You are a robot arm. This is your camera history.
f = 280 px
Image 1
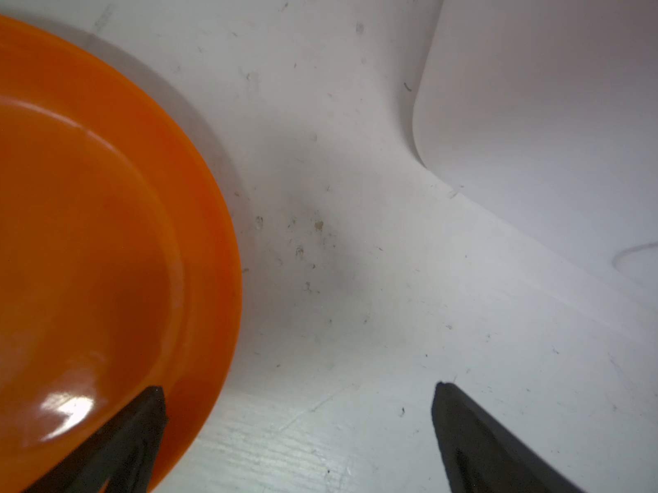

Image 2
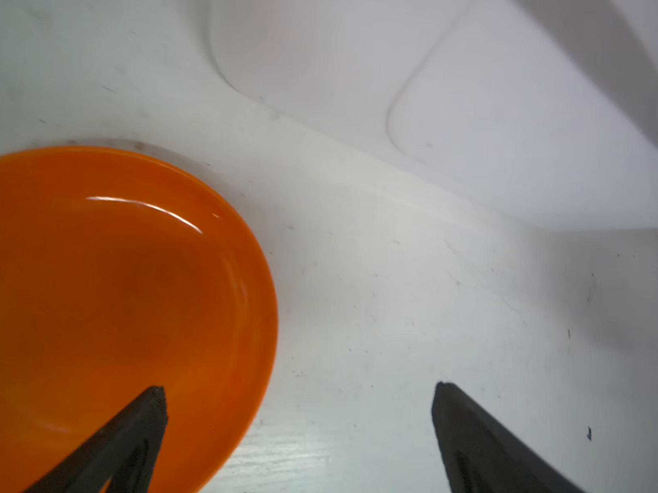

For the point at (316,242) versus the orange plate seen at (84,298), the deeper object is the point at (316,242).
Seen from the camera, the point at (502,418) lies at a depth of 26.9 centimeters.
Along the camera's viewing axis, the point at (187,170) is 14.3 centimeters out.
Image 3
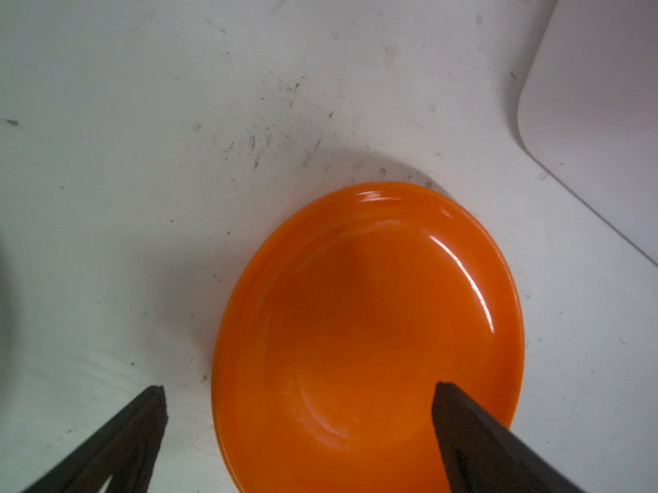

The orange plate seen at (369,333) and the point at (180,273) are 9.0 centimeters apart.
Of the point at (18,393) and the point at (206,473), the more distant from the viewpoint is the point at (206,473).
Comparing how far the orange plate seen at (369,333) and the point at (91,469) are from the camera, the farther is the orange plate seen at (369,333).
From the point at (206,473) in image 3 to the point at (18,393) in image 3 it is 7.8 centimeters.
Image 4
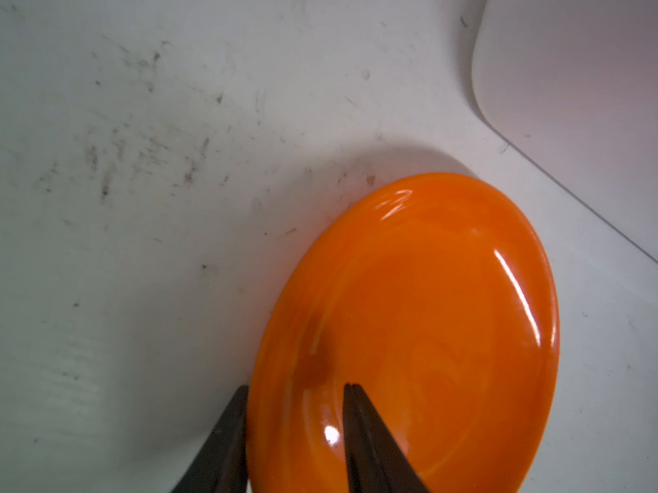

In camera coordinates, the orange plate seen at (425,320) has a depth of 12.0 centimeters.
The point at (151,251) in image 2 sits 12.9 centimeters from the camera.
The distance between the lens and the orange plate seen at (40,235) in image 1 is 7.9 centimeters.
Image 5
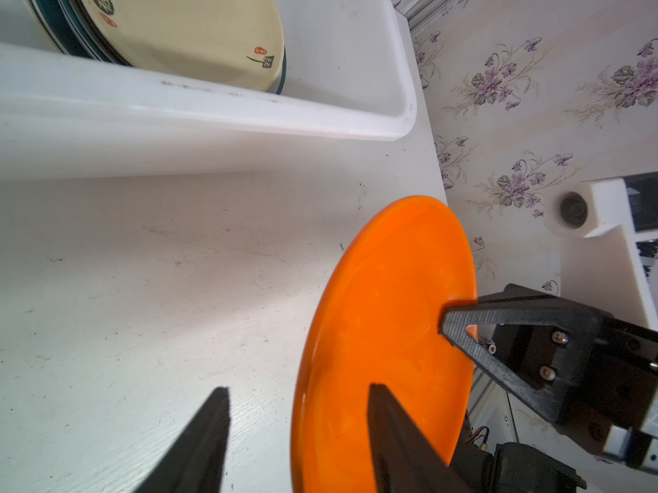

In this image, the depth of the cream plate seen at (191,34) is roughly 21.7 centimeters.
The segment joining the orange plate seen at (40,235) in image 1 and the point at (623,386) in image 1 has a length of 34.4 centimeters.
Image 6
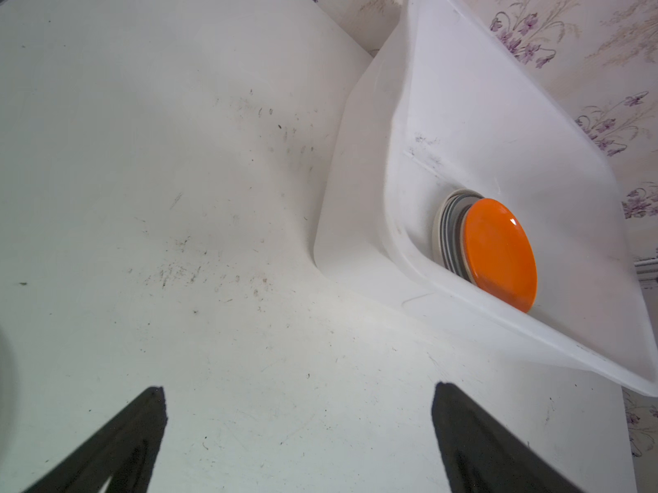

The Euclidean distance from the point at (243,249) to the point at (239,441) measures 15.4 centimeters.
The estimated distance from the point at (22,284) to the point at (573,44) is 70.0 centimeters.
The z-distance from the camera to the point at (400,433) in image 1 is 14.4 centimeters.
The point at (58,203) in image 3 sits 9.4 centimeters from the camera.
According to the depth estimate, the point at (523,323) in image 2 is 30.1 centimeters from the camera.
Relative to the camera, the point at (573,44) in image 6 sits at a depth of 44.1 centimeters.
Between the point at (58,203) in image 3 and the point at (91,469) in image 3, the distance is 8.6 centimeters.
